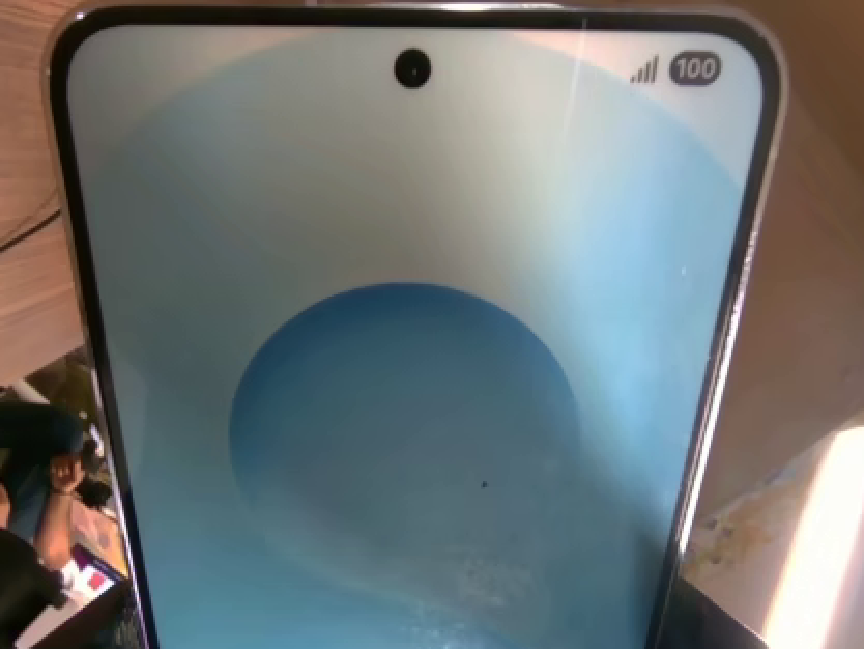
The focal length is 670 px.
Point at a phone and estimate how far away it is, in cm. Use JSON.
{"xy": [413, 204], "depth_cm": 7.2}
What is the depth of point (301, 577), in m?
0.090
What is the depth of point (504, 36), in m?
0.065
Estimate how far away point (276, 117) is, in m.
0.069
